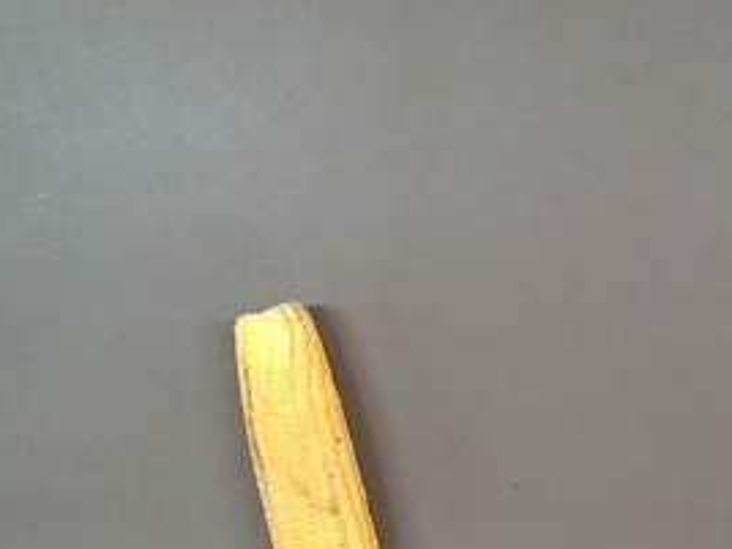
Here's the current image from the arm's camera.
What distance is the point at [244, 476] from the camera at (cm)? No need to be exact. 57
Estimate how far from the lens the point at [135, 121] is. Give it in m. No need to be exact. 0.57
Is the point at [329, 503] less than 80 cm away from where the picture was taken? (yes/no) Yes
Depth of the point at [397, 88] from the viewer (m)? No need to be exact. 0.55
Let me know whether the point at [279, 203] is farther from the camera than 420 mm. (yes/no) Yes
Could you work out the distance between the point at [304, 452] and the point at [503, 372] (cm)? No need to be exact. 11
